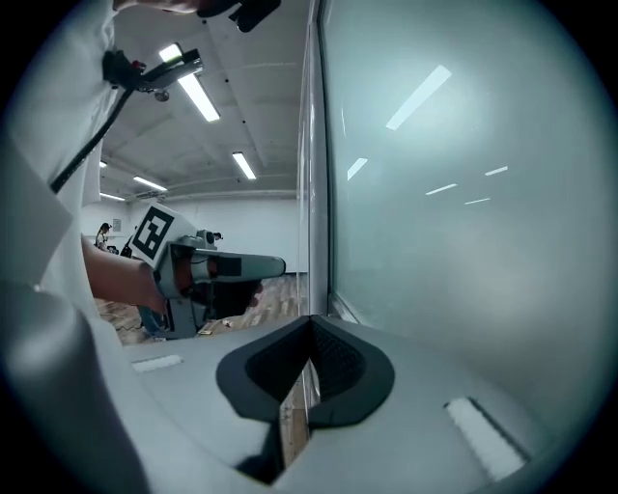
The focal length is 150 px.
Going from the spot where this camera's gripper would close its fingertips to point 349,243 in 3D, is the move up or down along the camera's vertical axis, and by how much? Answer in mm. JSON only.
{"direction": "up", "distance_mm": 51}

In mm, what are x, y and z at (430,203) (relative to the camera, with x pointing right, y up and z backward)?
(84, 28, -85)

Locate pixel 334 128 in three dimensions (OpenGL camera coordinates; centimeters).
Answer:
(4.7, 23.3, -25.2)

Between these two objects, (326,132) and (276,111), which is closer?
(326,132)

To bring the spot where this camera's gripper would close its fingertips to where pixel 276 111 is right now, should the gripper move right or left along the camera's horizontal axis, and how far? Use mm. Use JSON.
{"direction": "left", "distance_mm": 577}

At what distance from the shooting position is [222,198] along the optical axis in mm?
3503

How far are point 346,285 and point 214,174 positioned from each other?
4.274m

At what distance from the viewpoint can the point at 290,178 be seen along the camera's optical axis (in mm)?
3479

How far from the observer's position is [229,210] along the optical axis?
3.523 meters

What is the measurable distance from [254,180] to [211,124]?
5.457 feet

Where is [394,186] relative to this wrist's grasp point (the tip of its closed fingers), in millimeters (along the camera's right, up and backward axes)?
(84, 105, -13)

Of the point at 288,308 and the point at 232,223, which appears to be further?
the point at 232,223

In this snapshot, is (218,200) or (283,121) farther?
(218,200)

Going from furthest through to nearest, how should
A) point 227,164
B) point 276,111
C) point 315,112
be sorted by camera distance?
point 227,164 > point 276,111 > point 315,112

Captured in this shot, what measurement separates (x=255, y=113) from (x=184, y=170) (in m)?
2.430

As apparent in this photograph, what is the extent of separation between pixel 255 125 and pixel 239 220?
226.5 cm

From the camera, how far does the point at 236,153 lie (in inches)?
82.74

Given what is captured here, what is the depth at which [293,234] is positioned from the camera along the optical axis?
362.9cm

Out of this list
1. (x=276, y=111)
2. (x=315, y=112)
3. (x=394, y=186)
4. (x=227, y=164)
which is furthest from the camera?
(x=227, y=164)

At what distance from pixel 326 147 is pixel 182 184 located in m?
4.847

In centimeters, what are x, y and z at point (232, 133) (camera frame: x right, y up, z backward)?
(-150.6, 206.0, -216.6)

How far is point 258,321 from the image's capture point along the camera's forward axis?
172.6 centimetres

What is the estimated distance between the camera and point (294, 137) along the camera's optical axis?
8.397 feet

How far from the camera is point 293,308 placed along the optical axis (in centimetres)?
212.9

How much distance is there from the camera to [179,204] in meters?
3.409

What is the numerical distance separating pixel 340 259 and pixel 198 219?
4652 mm

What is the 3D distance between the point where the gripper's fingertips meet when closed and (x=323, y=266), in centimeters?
18.1
